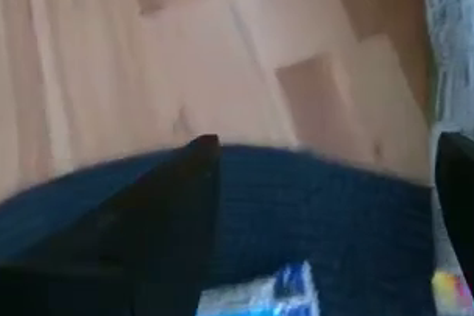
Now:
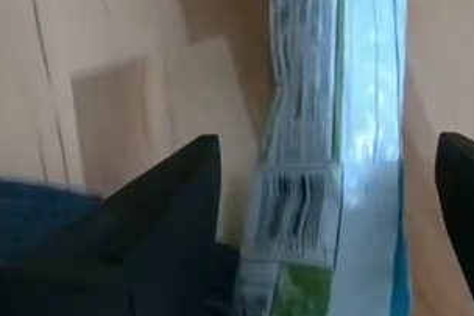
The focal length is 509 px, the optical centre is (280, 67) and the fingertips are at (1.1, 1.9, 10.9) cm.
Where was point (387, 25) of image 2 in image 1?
out of view
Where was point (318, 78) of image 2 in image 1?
out of view
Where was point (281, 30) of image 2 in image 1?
[440, 26]
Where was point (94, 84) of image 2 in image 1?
[293, 74]
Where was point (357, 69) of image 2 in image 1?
out of view
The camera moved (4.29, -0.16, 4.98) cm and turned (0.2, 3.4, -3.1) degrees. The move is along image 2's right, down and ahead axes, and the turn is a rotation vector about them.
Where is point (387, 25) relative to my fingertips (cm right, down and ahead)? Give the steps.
Same point in image 1: out of view, so can't triangulate
Depth by eye ≈ 11.5 cm
Right of the camera = (x - centre x) * depth / focal length = (387 - 280) * 11.5 / 509 = 2.4 cm
Down from the camera = (y - centre y) * depth / focal length = (25 - 67) * 11.5 / 509 = -0.9 cm
From the fingertips = (right, down, depth) - fingertips = (2.4, -0.9, 11.5) - (1.1, 1.9, 10.9) = (1.3, -2.8, 0.6) cm
Would closing now pinch that exact spot? no
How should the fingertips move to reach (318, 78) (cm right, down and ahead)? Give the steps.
Same point in image 1: out of view, so can't triangulate
Depth by eye ≈ 10.8 cm
Right of the camera = (x - centre x) * depth / focal length = (318 - 280) * 10.8 / 509 = 0.8 cm
Down from the camera = (y - centre y) * depth / focal length = (78 - 67) * 10.8 / 509 = 0.2 cm
From the fingertips = (right, down, depth) - fingertips = (0.8, 0.2, 10.8) - (1.1, 1.9, 10.9) = (-0.3, -1.7, -0.1) cm
Would closing now pinch that exact spot? maybe
